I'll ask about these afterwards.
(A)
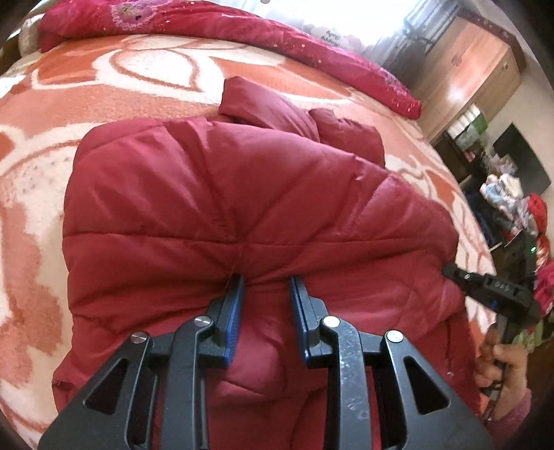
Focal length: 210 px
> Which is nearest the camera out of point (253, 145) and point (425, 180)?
point (253, 145)
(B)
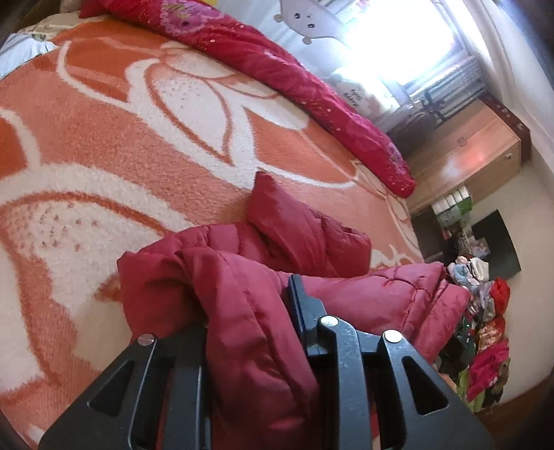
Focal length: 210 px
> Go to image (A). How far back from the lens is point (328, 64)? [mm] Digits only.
590
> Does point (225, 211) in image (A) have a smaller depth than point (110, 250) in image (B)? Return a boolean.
true
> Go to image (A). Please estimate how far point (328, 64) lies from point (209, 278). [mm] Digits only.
825
